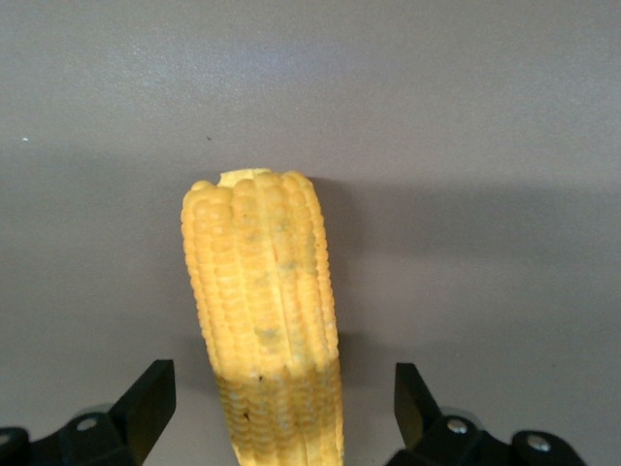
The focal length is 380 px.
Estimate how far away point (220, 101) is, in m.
0.152
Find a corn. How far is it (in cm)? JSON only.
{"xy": [262, 311], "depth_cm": 12.1}
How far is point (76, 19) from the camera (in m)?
0.148
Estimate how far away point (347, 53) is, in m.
0.144
